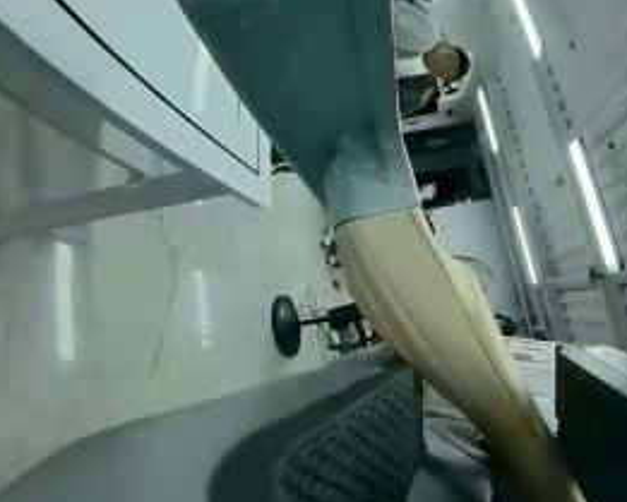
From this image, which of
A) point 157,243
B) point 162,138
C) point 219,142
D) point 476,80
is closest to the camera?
point 162,138

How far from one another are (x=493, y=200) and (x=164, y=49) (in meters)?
4.886

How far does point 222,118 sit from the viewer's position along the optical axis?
0.563m

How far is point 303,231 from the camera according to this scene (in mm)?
3540

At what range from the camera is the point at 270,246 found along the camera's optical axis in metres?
2.838

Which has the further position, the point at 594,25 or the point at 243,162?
the point at 594,25

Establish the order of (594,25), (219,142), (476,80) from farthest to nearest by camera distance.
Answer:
(476,80) > (594,25) > (219,142)

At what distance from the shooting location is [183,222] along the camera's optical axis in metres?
1.935

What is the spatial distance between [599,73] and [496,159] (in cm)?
217.9

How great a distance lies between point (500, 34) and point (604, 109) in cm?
192.8

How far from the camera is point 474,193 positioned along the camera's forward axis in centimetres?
463.3

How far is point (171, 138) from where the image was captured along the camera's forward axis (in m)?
0.449

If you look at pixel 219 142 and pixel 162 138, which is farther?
pixel 219 142

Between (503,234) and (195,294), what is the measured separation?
3971mm

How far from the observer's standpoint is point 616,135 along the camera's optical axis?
2.248 meters

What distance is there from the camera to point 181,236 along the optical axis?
1.911m

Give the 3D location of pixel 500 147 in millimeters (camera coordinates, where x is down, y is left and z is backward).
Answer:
(-1347, -2406, -4235)

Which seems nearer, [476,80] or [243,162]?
[243,162]

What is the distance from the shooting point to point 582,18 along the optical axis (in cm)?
219.6

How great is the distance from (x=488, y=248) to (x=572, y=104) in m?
2.280

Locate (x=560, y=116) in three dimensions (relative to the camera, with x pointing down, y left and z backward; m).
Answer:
(-1.459, -2.636, -3.150)

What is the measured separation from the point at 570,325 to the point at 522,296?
2.948 ft

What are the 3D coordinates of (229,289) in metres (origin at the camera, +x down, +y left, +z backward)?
(0.217, 0.472, -2.237)
